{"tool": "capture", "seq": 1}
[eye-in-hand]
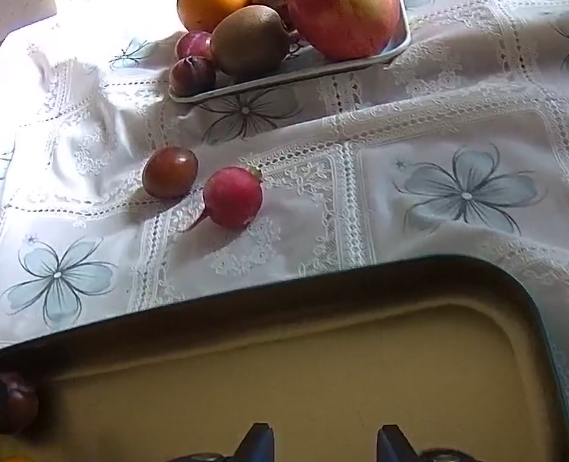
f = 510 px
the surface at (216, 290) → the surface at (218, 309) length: 60 millimetres
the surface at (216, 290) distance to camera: 292 millimetres
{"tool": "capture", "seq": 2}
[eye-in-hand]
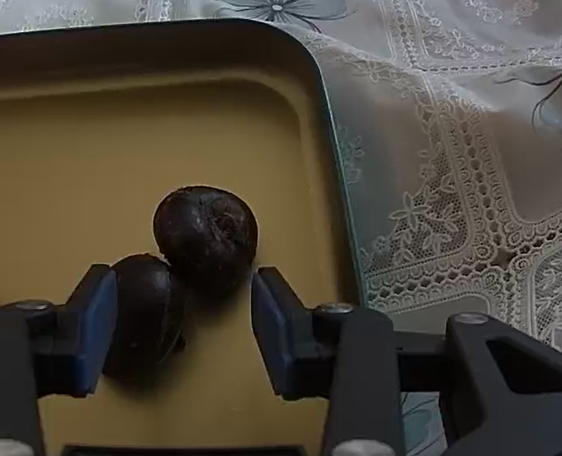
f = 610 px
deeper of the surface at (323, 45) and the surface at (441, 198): the surface at (323, 45)
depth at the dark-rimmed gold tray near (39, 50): 263 millimetres
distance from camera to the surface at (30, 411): 65 millimetres
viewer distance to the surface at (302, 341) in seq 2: 97 millimetres
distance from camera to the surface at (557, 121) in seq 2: 230 millimetres
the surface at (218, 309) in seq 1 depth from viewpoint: 232 millimetres
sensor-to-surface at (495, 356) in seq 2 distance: 86 millimetres
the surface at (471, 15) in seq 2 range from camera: 329 millimetres
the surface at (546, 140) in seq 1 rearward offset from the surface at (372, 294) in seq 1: 49 millimetres
